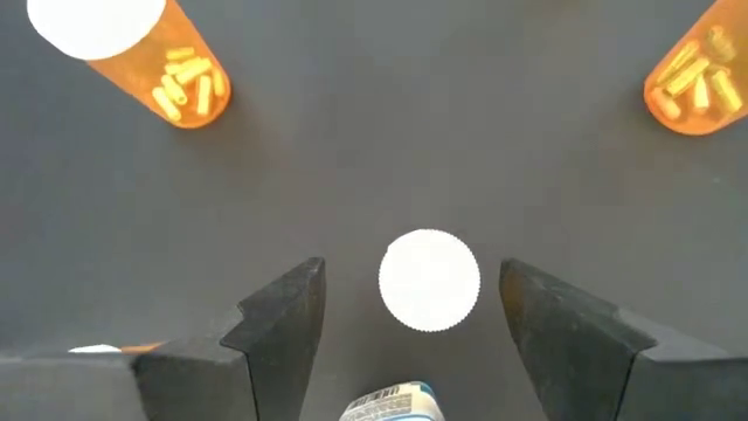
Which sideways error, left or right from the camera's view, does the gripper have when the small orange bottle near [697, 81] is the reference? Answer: left
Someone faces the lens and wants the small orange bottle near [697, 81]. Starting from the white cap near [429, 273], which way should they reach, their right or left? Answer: left
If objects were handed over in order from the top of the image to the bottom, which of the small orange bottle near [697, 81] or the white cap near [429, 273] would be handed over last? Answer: the white cap
